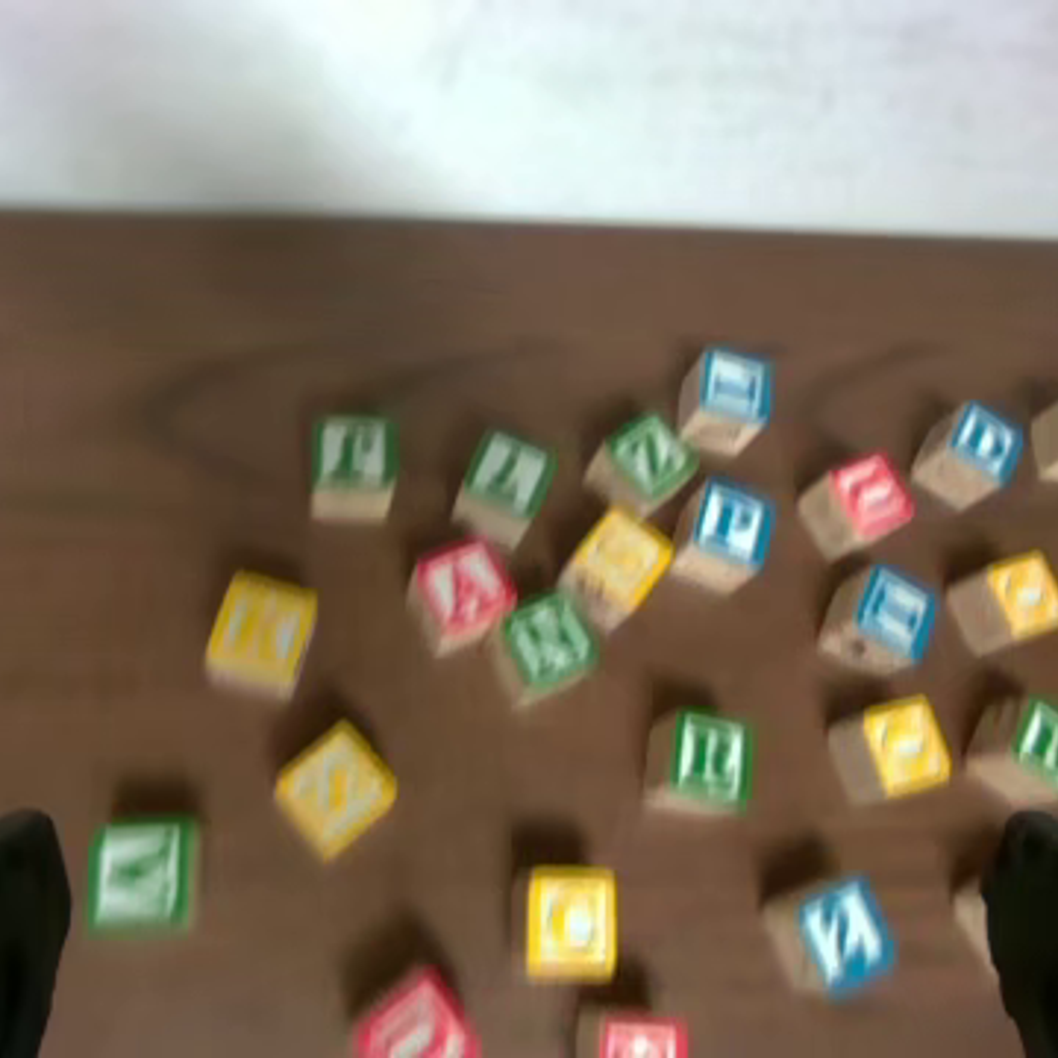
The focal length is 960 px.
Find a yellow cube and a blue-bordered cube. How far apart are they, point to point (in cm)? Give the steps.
Yellow cube: pixel (339, 780), depth ≈ 31.9 cm
Blue-bordered cube: pixel (730, 380), depth ≈ 40.6 cm
Gap across the image ≈ 21.0 cm
Depth gap = 40.6 - 31.9 = 8.7 cm
Straight-line distance = √(gap across the image² + depth gap²) = √(21.0² + 8.7²) = 22.7 cm
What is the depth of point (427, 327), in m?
0.422
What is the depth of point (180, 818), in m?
0.333
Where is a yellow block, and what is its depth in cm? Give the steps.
Position in the image: (900, 724)
Edges: (893, 703), (922, 789)
Span in the image = √((922 - 893)² + (789 - 703)²) = 91 px
True span ≈ 3.3 cm
Depth = focal length × true span / span in the image = 960 × 3.3 / 91 = 34.8 cm
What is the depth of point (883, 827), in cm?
38.0
